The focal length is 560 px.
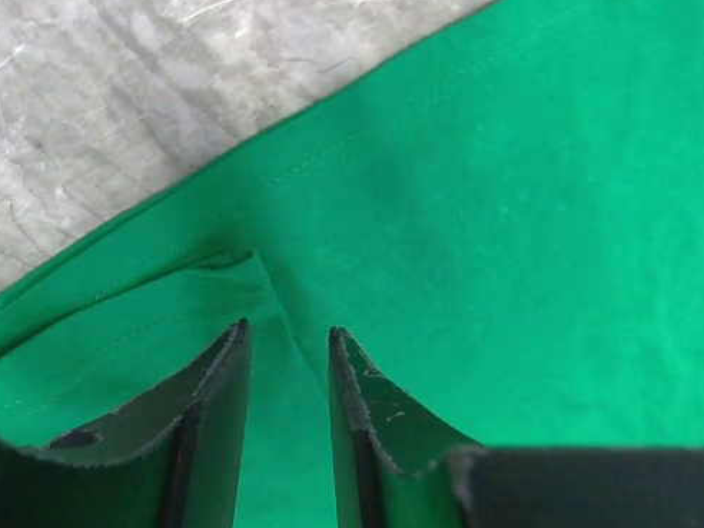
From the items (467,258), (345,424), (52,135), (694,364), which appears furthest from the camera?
(694,364)

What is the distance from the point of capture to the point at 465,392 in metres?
0.243

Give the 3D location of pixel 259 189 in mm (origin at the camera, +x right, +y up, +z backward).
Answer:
(-28, 22, -166)

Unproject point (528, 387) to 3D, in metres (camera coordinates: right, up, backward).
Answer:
(0.080, -0.056, -0.259)

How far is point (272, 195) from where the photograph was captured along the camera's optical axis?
168 millimetres

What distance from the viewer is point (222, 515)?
0.336 feet

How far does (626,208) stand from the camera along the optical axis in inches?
9.30

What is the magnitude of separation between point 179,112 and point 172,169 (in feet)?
0.052

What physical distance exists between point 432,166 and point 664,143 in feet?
0.349

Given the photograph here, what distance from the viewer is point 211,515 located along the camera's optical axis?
0.090 m

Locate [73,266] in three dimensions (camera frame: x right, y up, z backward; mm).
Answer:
(-78, -1, -151)

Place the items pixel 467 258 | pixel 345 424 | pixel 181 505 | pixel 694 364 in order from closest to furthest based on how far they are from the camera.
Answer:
1. pixel 181 505
2. pixel 345 424
3. pixel 467 258
4. pixel 694 364

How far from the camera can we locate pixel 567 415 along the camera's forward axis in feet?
0.923

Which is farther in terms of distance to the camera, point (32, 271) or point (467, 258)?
point (467, 258)

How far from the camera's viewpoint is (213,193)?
0.525ft

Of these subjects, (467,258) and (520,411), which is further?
(520,411)

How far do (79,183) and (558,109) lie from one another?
159 mm

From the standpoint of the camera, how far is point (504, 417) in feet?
0.856

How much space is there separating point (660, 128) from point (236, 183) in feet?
0.551

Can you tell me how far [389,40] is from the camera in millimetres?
166

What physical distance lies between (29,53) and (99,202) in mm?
40

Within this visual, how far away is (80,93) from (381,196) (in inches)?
3.71

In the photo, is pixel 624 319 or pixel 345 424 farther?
pixel 624 319
